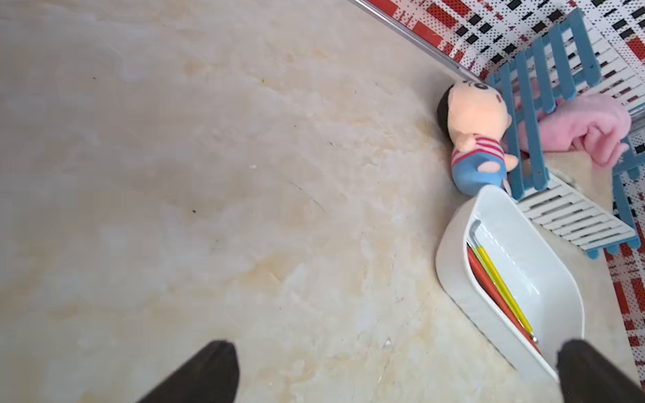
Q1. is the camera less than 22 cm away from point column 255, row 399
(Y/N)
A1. N

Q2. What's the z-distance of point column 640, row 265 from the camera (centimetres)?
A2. 65.4 cm

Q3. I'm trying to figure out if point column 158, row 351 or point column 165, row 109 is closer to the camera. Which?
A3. Point column 158, row 351

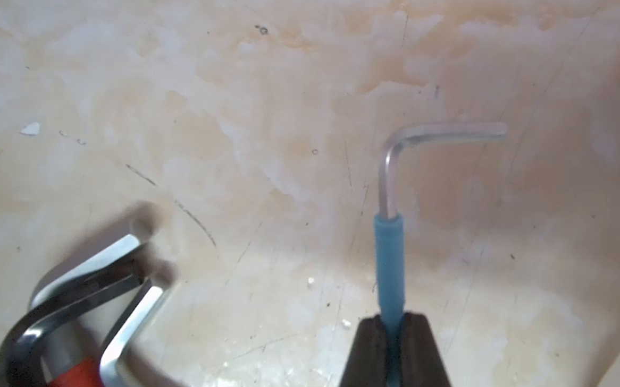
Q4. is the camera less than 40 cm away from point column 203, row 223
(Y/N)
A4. Y

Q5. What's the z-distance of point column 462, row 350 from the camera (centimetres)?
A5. 14.1 cm

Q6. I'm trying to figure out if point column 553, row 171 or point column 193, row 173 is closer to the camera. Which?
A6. Point column 553, row 171

